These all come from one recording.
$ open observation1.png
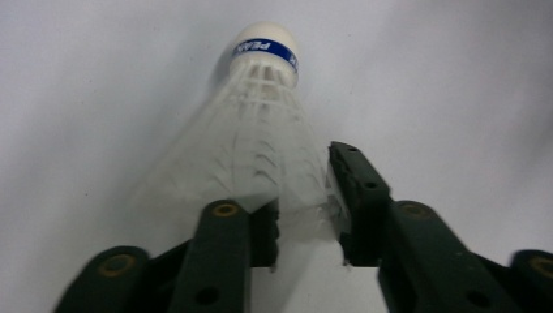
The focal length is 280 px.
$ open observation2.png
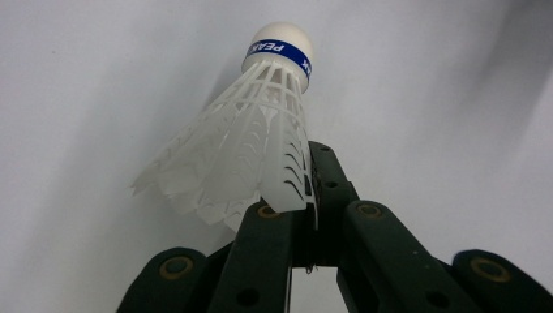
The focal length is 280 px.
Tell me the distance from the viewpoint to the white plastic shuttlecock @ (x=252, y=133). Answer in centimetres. 8.4
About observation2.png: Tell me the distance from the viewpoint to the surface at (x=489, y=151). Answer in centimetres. 16.7
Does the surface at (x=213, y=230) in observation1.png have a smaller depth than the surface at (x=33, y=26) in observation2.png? Yep
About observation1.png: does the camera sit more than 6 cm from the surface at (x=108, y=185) Yep
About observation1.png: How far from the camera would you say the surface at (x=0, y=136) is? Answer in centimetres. 10.9
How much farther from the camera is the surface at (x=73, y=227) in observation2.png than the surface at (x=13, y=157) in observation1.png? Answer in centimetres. 4.5
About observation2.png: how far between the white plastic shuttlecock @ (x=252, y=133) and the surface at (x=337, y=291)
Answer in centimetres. 12.1
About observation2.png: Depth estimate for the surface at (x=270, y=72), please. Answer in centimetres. 8.2
